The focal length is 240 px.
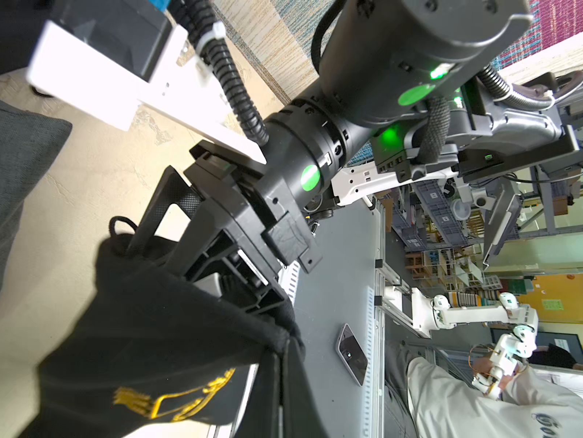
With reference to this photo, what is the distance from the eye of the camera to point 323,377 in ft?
1.810

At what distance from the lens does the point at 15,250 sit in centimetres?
24.4

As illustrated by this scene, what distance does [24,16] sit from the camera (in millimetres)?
235

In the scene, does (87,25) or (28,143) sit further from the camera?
(28,143)

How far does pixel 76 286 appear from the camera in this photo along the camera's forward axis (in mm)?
275

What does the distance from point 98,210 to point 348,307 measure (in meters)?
0.594

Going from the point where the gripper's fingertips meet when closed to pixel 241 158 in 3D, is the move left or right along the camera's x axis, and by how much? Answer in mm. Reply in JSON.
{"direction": "left", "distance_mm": 24}

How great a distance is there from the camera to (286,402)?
66 millimetres

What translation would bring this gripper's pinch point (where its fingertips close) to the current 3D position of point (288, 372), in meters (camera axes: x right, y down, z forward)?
(0.002, -0.004, -0.020)

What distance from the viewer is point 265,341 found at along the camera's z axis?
88 millimetres

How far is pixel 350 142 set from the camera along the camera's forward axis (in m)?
0.152

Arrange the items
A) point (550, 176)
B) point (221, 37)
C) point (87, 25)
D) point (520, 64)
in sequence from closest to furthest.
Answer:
point (87, 25)
point (221, 37)
point (550, 176)
point (520, 64)

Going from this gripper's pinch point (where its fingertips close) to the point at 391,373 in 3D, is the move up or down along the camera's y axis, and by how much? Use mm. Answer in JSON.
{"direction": "down", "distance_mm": 483}

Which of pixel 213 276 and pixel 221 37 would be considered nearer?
pixel 221 37

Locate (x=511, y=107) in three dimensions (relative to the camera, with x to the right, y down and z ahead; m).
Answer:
(0.202, -0.097, 0.229)

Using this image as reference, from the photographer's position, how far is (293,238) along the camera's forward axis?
5.13 inches

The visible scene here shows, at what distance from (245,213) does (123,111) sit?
0.059 metres

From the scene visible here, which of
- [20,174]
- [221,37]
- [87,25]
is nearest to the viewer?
[87,25]

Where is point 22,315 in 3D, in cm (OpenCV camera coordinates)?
(-27.2, 9.1, 24.1)

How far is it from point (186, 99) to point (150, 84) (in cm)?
1.4

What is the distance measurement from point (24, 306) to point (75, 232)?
0.081 metres

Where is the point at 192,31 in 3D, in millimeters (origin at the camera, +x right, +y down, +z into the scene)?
(-40, -70, 95)

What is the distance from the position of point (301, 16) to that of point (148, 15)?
568 mm

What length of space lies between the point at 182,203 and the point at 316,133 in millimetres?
95

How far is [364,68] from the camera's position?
11.9cm

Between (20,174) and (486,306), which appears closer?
(20,174)

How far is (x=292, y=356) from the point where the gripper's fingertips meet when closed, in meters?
0.014
